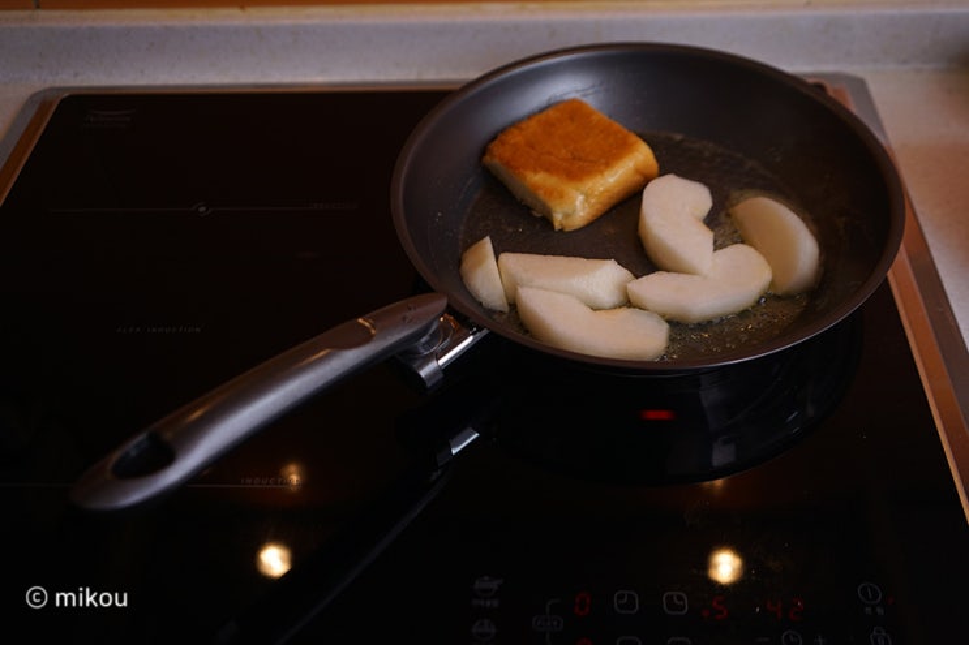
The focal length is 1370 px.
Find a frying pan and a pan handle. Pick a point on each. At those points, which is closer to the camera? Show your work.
Frying pan: pixel (464, 206), depth ≈ 78.7 cm
Pan handle: pixel (249, 405), depth ≈ 56.2 cm
Depths: 56.2 < 78.7
Answer: pan handle
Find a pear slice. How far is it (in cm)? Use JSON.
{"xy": [591, 326], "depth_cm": 69.1}
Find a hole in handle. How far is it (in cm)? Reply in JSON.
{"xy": [144, 458], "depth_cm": 55.2}
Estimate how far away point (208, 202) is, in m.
0.792
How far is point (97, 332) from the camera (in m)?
0.712
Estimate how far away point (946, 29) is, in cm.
86.6
